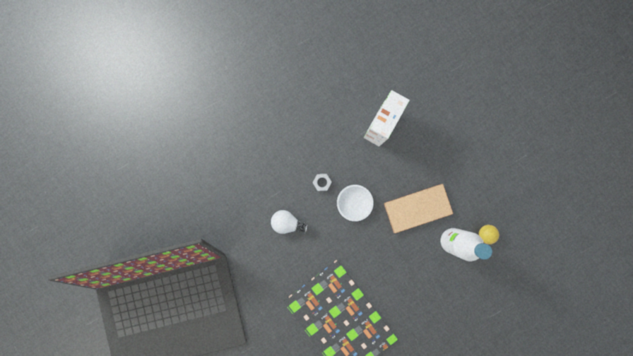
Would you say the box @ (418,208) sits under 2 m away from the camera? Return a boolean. True
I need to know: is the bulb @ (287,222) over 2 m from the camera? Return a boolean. False
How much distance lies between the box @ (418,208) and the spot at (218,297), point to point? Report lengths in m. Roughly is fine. Straight-line distance, the box @ (418,208) to the spot at (218,297): 0.5 m.
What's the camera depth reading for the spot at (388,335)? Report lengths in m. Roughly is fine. The range from the camera to the spot at (388,335) is 1.2 m.
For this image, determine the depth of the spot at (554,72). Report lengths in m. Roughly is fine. The spot at (554,72) is at a depth of 1.2 m.
